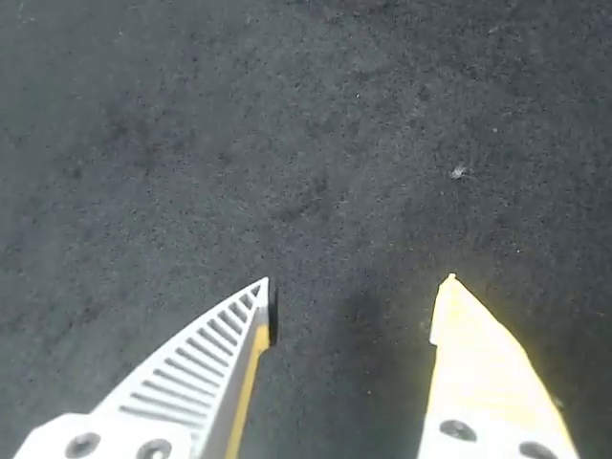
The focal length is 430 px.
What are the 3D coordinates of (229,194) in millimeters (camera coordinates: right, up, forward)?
(-28, 12, 183)

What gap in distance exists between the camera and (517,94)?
0.593 ft

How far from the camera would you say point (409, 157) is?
17.9cm

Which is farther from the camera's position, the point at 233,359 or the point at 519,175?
the point at 519,175

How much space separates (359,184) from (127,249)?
99 millimetres

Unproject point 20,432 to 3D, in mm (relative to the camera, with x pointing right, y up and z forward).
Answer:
(-105, -80, 166)

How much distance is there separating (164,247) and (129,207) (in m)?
0.025

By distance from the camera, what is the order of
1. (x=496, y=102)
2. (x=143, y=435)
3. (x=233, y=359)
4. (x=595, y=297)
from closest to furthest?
(x=143, y=435)
(x=233, y=359)
(x=595, y=297)
(x=496, y=102)

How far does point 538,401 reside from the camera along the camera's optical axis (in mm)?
80

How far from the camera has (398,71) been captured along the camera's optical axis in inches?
7.45

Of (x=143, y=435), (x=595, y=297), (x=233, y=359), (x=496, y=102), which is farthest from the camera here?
(x=496, y=102)

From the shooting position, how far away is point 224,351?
9.8cm

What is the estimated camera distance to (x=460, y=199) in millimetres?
172

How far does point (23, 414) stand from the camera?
0.168 metres

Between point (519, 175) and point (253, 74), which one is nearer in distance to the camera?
point (519, 175)

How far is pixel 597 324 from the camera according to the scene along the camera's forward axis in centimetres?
15.6

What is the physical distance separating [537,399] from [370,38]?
16.3cm

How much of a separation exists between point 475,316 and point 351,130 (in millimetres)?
104

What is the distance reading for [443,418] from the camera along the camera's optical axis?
7.6 centimetres

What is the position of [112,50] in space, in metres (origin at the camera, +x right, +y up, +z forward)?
(-0.087, 0.082, 0.207)

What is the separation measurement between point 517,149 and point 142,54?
171 millimetres

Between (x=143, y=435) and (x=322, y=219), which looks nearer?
(x=143, y=435)

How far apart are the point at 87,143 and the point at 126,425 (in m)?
0.155
